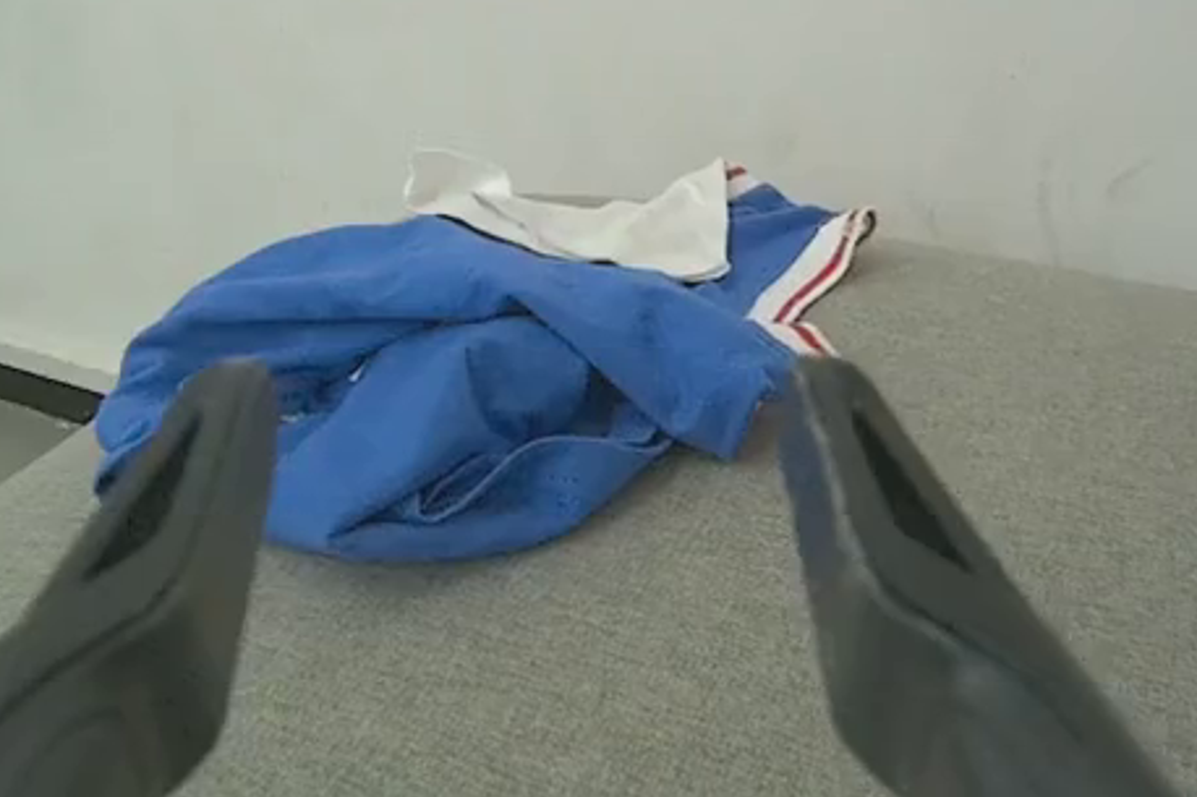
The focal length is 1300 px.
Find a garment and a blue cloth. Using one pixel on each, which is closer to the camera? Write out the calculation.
Garment: pixel (667, 233), depth ≈ 52.0 cm
Blue cloth: pixel (492, 369), depth ≈ 38.1 cm
Comparison: 38.1 < 52.0
Closer: blue cloth
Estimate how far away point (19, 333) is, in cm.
114.5
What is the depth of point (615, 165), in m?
0.786
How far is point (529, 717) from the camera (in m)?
0.307
